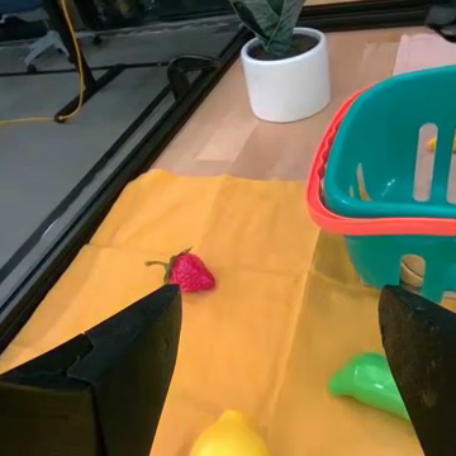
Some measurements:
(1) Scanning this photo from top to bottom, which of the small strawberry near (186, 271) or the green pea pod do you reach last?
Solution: The green pea pod
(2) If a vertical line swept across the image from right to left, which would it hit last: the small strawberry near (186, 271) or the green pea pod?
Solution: The small strawberry
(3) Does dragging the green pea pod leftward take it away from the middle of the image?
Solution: No
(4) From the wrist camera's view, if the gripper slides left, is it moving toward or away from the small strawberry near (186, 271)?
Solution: Toward
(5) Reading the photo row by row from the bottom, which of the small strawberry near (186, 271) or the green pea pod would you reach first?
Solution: The green pea pod
